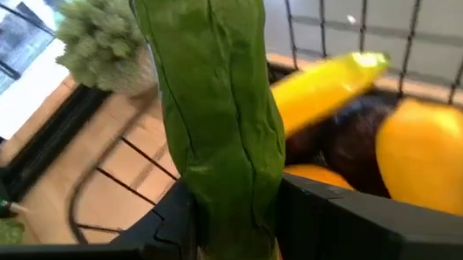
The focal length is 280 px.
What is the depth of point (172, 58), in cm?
7.4
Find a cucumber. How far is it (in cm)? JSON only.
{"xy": [213, 102], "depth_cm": 7.6}
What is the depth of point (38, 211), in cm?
38.8
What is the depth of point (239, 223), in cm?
9.0
